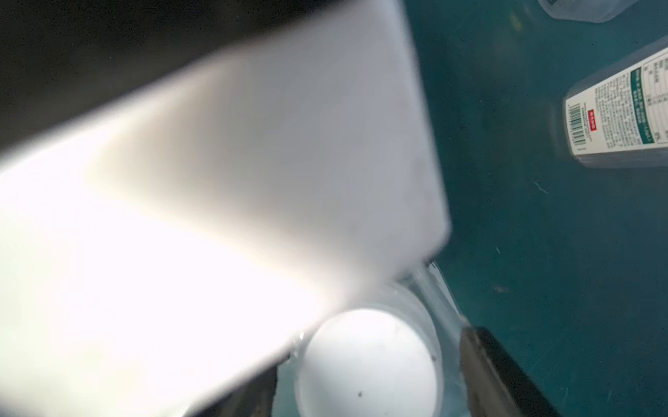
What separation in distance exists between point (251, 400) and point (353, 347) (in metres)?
0.025

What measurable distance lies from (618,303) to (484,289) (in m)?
0.094

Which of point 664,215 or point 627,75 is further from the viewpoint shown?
point 664,215

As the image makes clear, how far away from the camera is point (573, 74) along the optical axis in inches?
9.09

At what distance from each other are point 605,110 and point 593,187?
0.210 ft

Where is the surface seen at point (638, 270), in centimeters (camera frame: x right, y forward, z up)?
(21.7, 23.6, -4.1)

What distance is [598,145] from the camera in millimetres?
205

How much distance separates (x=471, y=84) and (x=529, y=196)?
0.289 ft

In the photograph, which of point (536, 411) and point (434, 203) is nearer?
point (434, 203)

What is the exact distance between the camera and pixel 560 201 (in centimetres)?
24.0

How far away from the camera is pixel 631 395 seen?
243 mm

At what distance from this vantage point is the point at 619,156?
0.194 meters

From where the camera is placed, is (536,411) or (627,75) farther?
(627,75)

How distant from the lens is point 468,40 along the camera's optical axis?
24.0 cm

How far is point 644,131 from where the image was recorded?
0.543ft

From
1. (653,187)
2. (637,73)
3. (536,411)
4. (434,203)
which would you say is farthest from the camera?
(653,187)

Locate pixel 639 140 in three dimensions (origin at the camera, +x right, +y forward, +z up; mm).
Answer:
(167, 171, 34)

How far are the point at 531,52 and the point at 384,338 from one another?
0.241 metres

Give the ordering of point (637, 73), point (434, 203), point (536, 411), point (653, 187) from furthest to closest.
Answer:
point (653, 187)
point (637, 73)
point (536, 411)
point (434, 203)

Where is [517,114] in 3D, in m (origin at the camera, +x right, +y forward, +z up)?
(0.137, 0.239, 0.065)

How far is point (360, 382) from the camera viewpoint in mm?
92

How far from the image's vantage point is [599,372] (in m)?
0.245

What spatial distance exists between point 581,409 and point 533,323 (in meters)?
0.062
